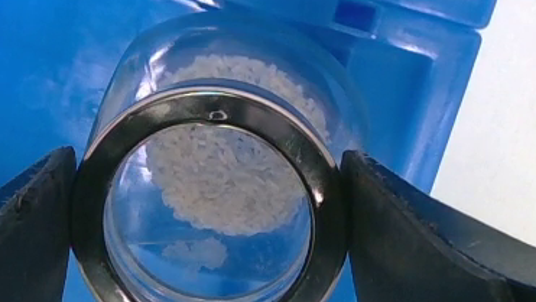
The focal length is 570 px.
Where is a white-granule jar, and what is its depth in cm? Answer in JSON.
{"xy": [210, 231], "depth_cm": 15.1}
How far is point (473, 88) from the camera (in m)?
0.269
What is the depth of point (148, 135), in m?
0.137
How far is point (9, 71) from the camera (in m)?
0.281
